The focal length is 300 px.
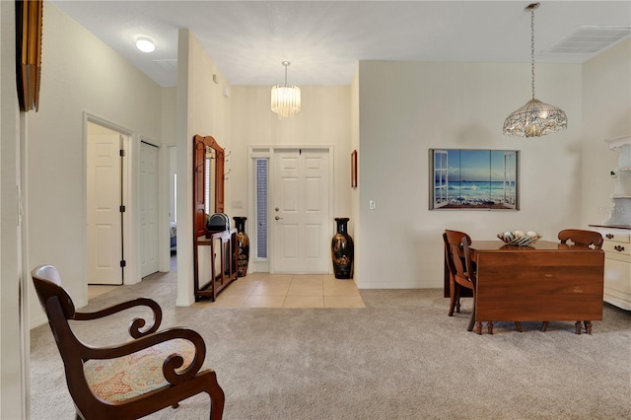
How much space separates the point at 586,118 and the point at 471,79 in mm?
1565

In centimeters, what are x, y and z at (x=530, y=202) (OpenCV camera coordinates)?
(291, -10, 407)

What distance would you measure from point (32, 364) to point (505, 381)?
3125 millimetres

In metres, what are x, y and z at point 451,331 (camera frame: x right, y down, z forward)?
(1.18, 1.06, 2.62)

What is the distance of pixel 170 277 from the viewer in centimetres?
459

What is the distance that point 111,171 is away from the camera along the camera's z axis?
4.17m

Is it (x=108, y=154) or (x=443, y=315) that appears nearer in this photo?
(x=443, y=315)

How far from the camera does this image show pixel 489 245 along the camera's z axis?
9.18 feet

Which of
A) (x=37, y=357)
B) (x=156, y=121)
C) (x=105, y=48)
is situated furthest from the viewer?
(x=156, y=121)

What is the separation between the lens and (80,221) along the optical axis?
3271 millimetres

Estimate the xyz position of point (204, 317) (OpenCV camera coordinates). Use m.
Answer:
(-1.08, 1.05, 2.94)

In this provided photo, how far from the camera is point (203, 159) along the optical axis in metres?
3.64

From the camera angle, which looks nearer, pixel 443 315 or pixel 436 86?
pixel 443 315

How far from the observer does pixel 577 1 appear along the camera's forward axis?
2799mm

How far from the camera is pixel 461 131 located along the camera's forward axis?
4.05m

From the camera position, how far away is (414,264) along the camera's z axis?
406 centimetres

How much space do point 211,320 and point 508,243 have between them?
9.43 ft

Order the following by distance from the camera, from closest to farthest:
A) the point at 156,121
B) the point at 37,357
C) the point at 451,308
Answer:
the point at 37,357
the point at 451,308
the point at 156,121

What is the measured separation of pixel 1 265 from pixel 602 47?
18.3 feet

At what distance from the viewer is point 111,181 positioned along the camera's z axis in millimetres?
4168

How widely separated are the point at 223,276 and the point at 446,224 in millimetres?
3012

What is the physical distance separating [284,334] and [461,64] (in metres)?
4.03

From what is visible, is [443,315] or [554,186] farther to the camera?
[554,186]
